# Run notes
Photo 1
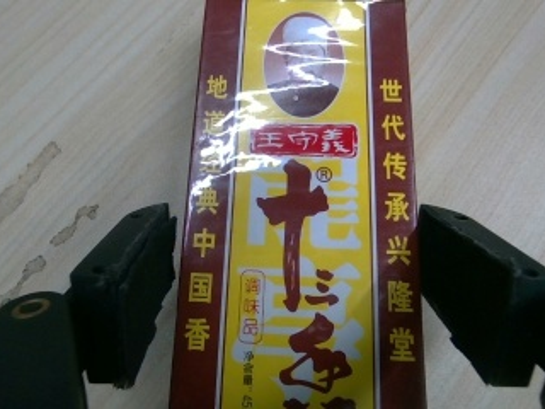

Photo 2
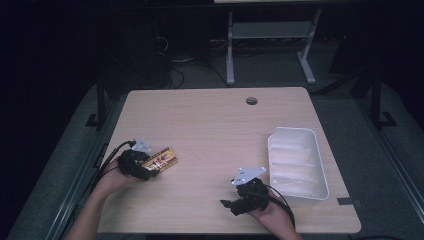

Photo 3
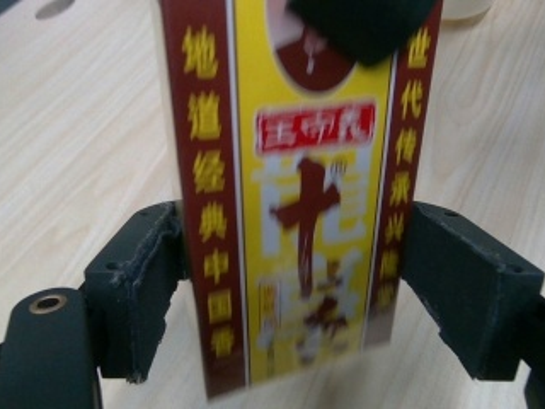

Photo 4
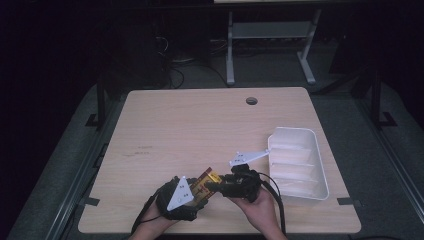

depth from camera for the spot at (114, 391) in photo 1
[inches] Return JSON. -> {"estimate_in": 4.1}
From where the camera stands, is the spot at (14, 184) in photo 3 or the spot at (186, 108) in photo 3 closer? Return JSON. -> {"estimate": "spot at (186, 108) in photo 3"}
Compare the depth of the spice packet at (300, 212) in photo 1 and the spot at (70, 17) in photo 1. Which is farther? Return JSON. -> {"estimate": "spot at (70, 17) in photo 1"}
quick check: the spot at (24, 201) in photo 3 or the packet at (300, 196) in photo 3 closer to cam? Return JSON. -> {"estimate": "packet at (300, 196) in photo 3"}
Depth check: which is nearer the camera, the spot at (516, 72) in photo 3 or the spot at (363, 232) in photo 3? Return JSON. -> {"estimate": "spot at (363, 232) in photo 3"}
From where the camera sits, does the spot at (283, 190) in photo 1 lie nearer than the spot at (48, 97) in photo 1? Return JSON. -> {"estimate": true}
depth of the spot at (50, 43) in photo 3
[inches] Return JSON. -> {"estimate_in": 14.2}
